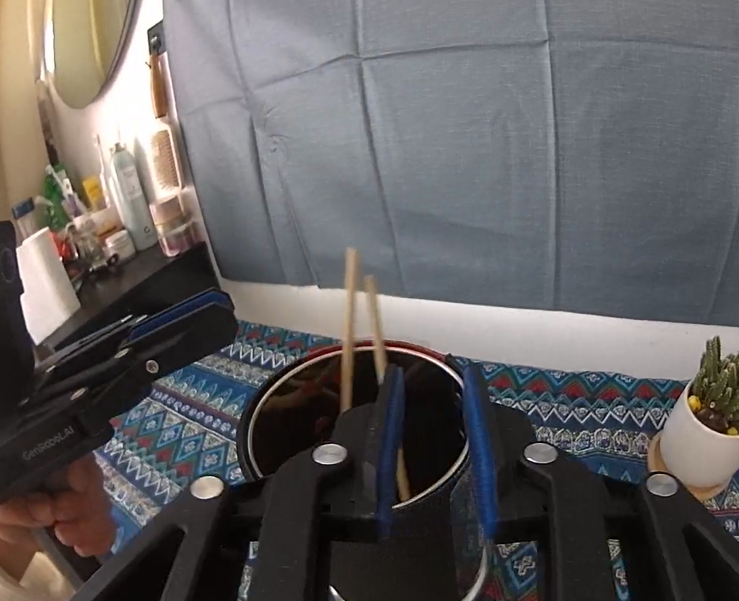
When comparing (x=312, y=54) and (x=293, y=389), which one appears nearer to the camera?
(x=293, y=389)

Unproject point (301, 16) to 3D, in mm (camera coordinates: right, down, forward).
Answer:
(-95, -339, 401)

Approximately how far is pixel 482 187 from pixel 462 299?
0.148m

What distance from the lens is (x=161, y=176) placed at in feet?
2.103

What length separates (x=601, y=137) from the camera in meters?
0.320

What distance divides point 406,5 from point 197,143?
0.410m

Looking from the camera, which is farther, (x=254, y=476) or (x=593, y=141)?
(x=593, y=141)

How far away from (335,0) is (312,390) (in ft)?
1.382

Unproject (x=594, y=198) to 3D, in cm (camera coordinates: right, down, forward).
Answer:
(22.5, -10.2, 35.4)

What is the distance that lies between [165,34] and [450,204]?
0.563m

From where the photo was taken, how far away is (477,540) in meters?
0.171

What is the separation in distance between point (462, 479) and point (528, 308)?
14.45 inches

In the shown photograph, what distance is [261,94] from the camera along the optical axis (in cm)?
48.5

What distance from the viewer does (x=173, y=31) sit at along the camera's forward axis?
0.503 m

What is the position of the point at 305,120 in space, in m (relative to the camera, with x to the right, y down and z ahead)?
(-0.086, -0.224, 0.473)

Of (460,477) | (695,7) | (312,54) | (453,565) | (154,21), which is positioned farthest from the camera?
(154,21)

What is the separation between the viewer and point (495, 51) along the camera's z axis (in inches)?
12.90

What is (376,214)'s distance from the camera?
0.494 metres

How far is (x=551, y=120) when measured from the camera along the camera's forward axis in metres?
0.337

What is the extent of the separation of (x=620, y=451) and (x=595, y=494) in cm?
28.0

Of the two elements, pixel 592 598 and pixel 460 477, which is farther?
pixel 460 477

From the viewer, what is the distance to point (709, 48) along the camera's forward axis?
21.5 centimetres

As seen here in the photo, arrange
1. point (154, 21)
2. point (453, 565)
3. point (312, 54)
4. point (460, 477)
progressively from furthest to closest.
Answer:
point (154, 21) > point (312, 54) > point (453, 565) > point (460, 477)
